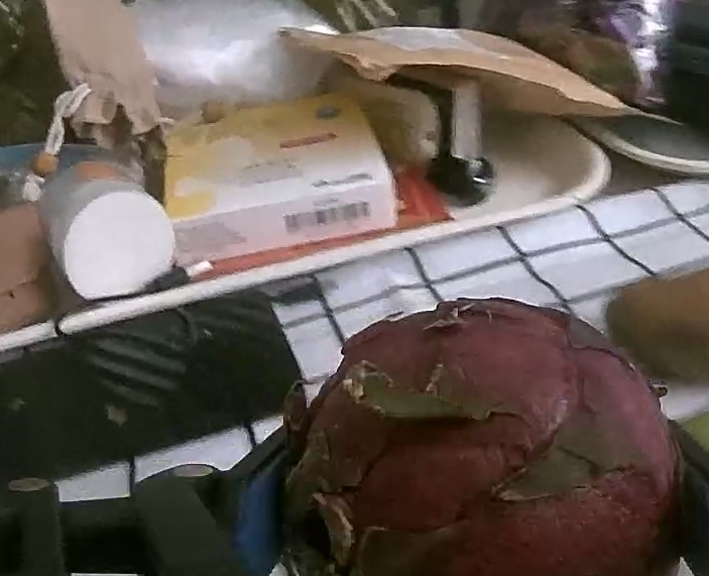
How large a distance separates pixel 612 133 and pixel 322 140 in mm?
166

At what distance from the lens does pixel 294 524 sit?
0.115 meters

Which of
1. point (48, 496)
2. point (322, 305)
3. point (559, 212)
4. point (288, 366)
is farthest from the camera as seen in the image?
point (559, 212)

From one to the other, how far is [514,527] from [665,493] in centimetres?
2.5

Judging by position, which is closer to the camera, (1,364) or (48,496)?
(48,496)

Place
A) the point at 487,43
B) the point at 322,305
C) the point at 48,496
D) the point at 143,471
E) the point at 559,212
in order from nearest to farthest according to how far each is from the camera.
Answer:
the point at 48,496, the point at 143,471, the point at 322,305, the point at 559,212, the point at 487,43

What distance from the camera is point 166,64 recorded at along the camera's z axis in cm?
40.2

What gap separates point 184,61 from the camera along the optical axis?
0.405m

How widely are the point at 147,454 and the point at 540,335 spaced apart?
18.9 centimetres

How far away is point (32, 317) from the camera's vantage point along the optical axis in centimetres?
31.1

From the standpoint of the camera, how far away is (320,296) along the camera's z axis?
13.12 inches

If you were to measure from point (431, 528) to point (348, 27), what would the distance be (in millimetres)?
400

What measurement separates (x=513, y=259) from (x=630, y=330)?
86 millimetres

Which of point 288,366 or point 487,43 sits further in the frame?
point 487,43

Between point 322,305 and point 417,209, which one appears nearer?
point 322,305

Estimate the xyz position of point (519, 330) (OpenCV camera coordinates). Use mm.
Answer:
(26, 7, 117)

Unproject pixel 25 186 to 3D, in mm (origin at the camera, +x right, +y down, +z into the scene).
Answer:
(-151, -44, 316)

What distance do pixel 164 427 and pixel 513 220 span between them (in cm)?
18.7

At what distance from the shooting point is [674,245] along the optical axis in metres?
0.337

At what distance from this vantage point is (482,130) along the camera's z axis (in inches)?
16.97

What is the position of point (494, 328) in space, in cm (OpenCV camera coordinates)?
(2.2, 0.6, 11.7)

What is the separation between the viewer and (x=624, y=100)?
0.405 m

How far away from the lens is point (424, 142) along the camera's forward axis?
1.328 feet
